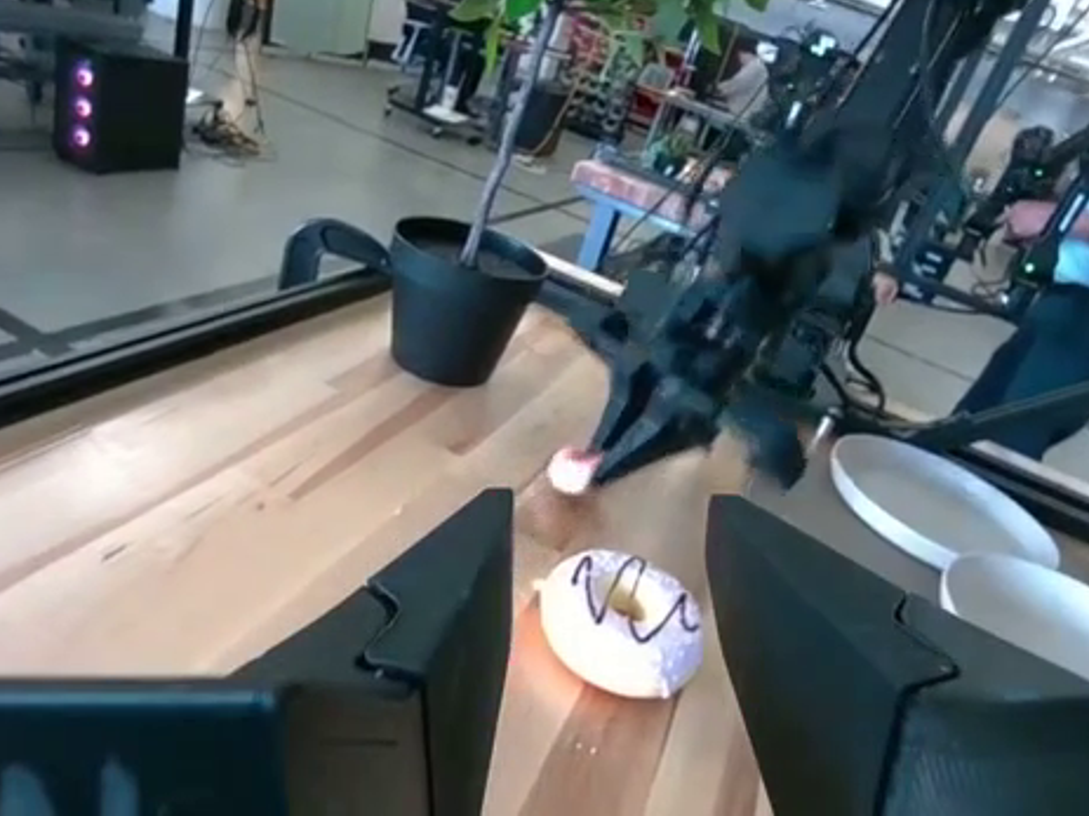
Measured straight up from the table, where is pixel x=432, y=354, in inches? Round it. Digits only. 1
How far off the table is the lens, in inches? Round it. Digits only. 10
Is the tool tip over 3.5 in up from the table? Yes.
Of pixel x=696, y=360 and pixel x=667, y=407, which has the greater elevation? pixel x=696, y=360
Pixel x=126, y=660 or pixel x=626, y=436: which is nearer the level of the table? pixel x=126, y=660
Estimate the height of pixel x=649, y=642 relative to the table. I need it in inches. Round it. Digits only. 1
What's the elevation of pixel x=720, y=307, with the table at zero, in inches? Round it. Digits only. 6
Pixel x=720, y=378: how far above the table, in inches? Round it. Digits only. 5
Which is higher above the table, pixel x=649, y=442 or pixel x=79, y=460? pixel x=649, y=442
